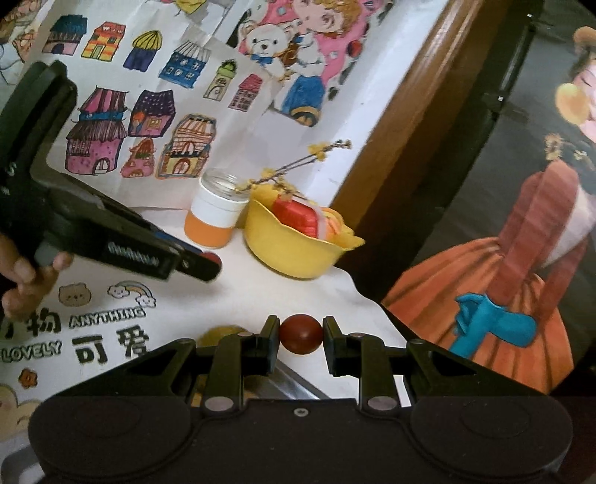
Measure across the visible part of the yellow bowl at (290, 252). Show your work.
Actual span ≈ 15.5 cm
Opposite edges: (245, 224), (328, 269)
Apparent span = √((328 - 245)² + (269 - 224)²) = 94 px
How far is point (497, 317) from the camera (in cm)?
57.8
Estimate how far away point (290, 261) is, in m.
0.434
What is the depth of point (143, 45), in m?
0.208
